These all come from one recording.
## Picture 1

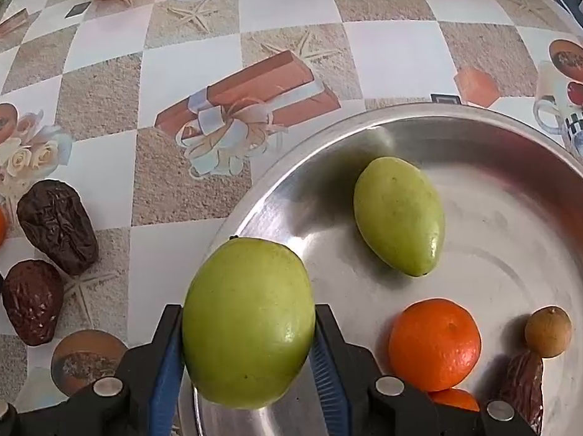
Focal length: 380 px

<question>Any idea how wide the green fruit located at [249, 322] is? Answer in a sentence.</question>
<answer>Width-wise, the green fruit located at [249, 322] comes in at 3.7 cm.</answer>
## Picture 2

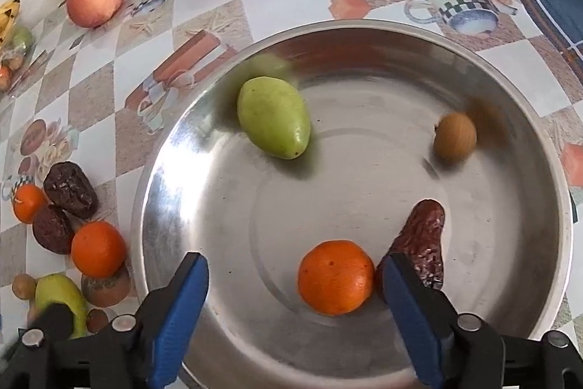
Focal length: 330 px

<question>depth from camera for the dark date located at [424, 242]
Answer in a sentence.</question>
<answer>The z-distance from the camera to the dark date located at [424, 242] is 14.0 cm.</answer>
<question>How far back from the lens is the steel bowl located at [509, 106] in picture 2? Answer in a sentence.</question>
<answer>From where the picture was taken, the steel bowl located at [509, 106] in picture 2 is about 14.8 cm away.</answer>
